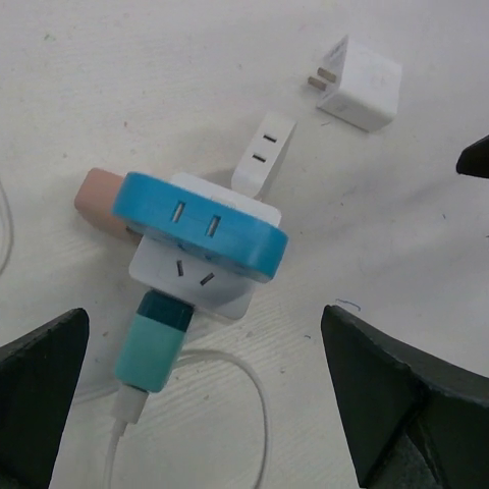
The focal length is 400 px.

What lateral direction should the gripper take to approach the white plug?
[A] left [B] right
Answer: B
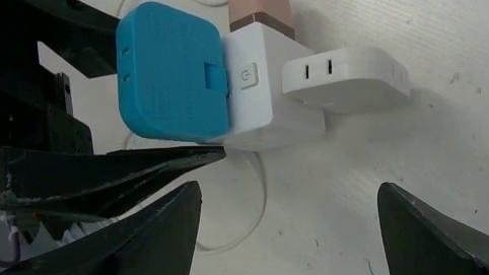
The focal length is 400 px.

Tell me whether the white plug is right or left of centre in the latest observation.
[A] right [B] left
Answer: A
